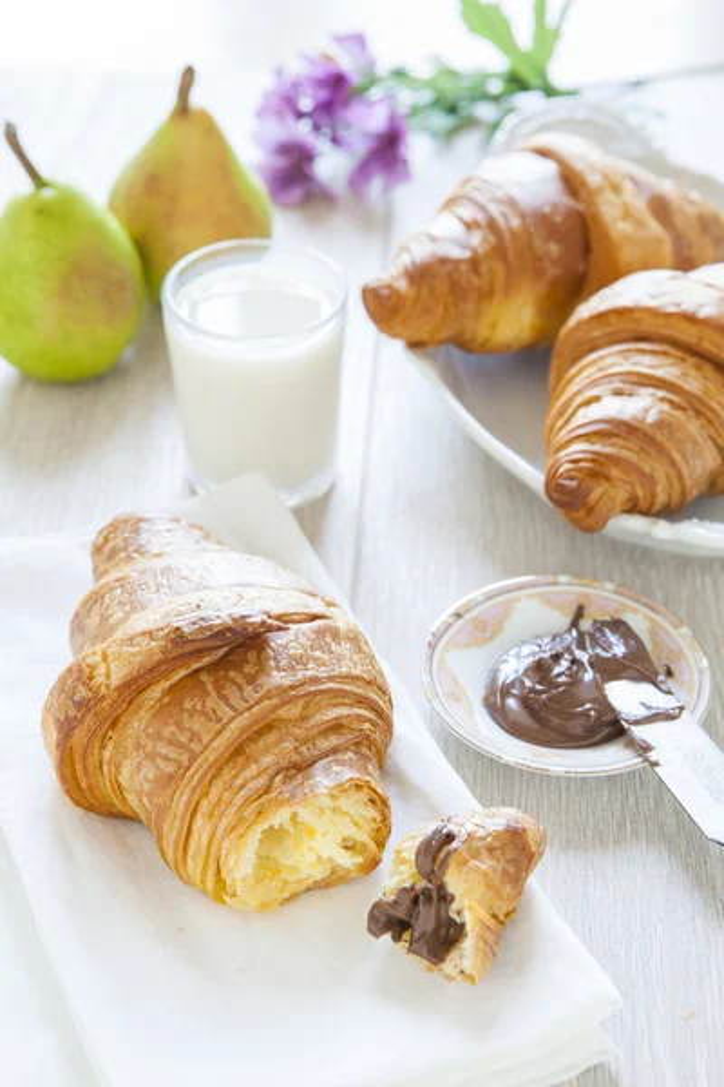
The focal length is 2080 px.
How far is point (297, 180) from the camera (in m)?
0.976
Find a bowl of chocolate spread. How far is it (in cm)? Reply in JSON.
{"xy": [558, 671], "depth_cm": 65.3}
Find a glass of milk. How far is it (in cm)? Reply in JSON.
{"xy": [257, 363], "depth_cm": 73.0}
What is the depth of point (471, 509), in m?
0.767
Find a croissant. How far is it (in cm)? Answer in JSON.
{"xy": [221, 716], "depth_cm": 58.5}
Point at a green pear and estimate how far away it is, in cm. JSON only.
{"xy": [187, 191], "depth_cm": 85.1}
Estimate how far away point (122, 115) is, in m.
1.047
